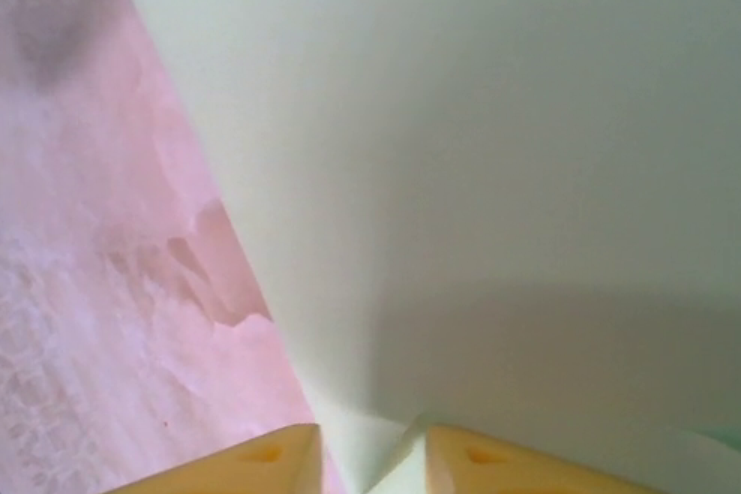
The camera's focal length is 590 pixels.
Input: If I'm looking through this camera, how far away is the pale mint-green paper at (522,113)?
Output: About 2.5 in.
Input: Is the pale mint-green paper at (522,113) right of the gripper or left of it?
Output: Right.
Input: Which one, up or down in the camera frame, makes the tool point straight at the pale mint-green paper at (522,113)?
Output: Up.
